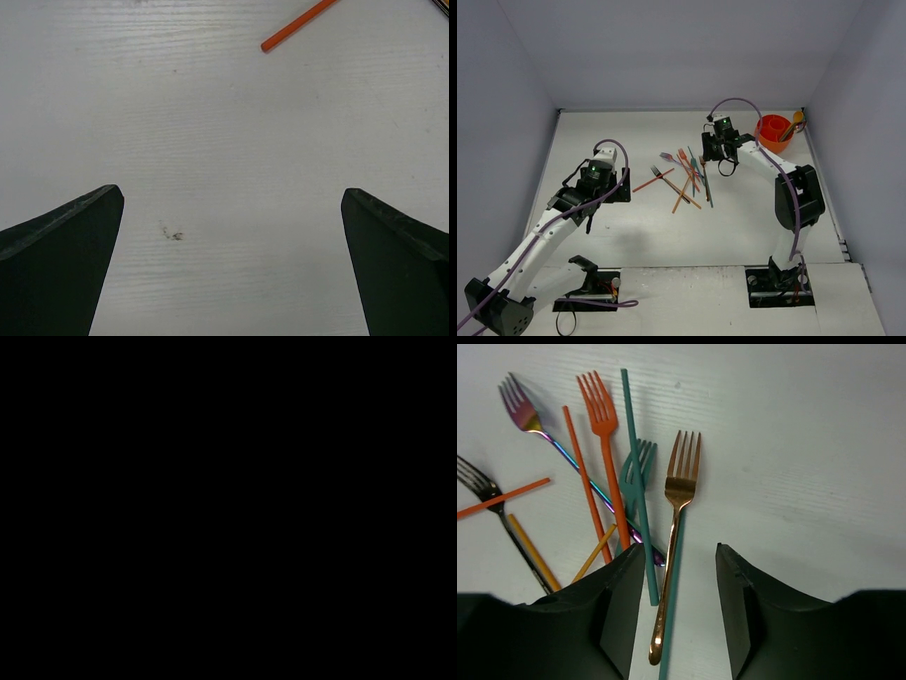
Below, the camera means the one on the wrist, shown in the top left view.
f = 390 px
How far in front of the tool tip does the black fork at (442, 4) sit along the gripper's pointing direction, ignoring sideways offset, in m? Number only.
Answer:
0.196
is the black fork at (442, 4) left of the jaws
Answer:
No.
